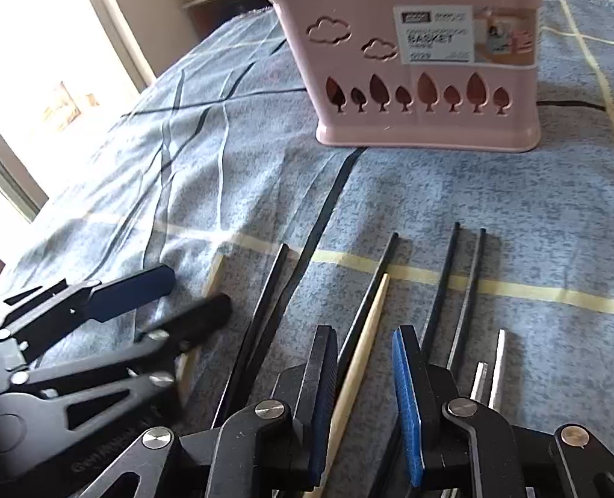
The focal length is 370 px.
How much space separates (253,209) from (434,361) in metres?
0.133

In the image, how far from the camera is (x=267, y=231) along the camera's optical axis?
0.203m

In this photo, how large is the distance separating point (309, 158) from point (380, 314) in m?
0.119

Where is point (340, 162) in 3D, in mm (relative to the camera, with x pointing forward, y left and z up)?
(218, -19, 52)

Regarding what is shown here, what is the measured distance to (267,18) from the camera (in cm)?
49.3

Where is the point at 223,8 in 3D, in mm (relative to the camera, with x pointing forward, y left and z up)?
(1342, 401, 1033)

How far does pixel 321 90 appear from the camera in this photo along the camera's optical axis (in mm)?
212

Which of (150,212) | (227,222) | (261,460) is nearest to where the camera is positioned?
(261,460)

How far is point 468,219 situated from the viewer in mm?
165

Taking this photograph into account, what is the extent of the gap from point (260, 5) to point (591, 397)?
1610 mm

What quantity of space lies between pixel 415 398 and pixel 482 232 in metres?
0.102

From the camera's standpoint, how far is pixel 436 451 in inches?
2.62

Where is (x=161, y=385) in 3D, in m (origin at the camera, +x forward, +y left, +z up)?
(0.107, 0.048, -0.043)

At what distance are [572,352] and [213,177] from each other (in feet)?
0.769

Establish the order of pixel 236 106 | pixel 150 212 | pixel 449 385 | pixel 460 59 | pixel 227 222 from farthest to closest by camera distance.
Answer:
1. pixel 236 106
2. pixel 150 212
3. pixel 227 222
4. pixel 460 59
5. pixel 449 385

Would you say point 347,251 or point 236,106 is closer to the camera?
point 347,251

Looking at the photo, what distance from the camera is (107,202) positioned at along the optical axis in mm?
294

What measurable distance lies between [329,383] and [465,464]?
4.3 cm

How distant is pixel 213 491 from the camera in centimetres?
5.5

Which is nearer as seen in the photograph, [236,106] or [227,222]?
[227,222]

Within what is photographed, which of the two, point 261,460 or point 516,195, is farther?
point 516,195

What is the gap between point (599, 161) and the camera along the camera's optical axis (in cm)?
15.4

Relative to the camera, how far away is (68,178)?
37.6 cm
